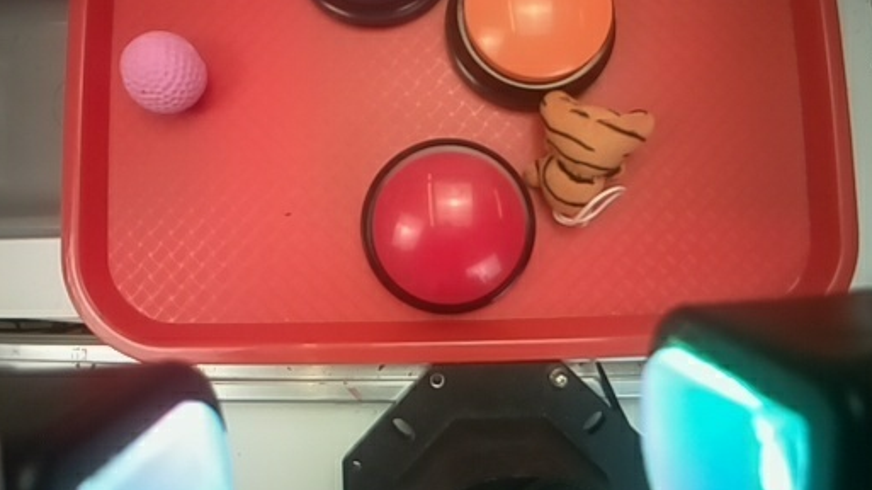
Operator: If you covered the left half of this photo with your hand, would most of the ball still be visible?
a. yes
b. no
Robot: b
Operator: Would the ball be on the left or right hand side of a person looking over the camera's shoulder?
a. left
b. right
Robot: a
